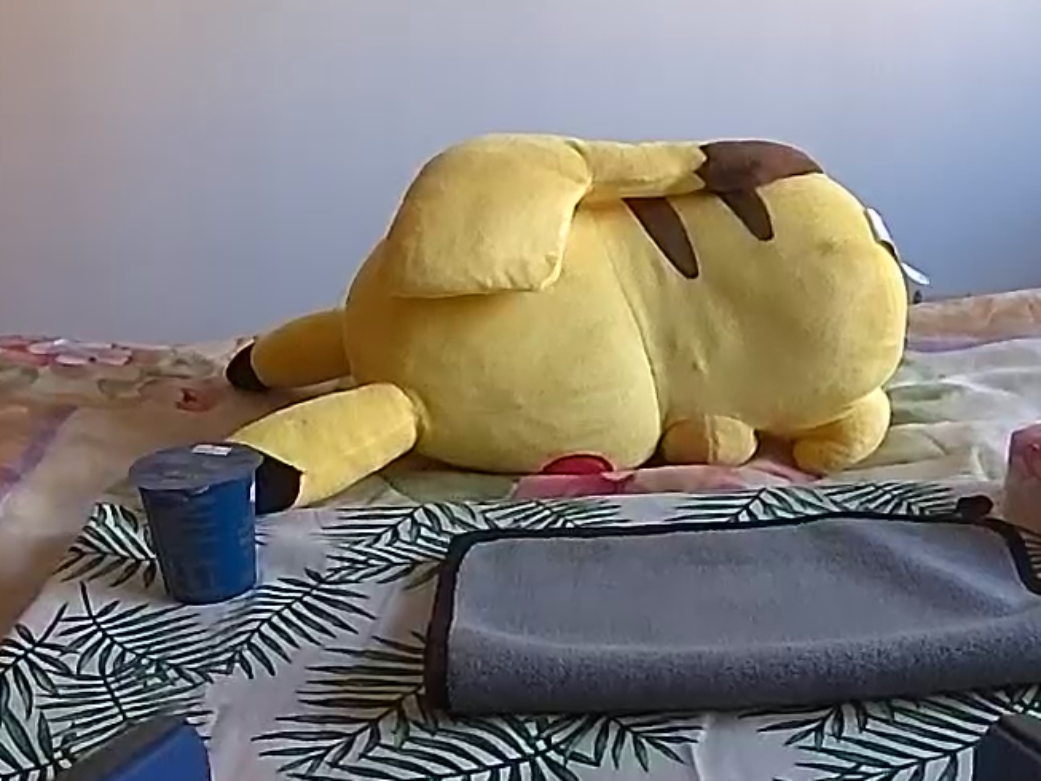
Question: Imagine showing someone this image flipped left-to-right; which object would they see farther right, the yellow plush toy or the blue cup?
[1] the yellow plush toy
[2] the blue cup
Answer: 2

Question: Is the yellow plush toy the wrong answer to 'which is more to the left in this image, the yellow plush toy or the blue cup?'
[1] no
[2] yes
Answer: 2

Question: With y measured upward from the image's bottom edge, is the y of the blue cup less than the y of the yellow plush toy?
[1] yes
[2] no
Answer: 1

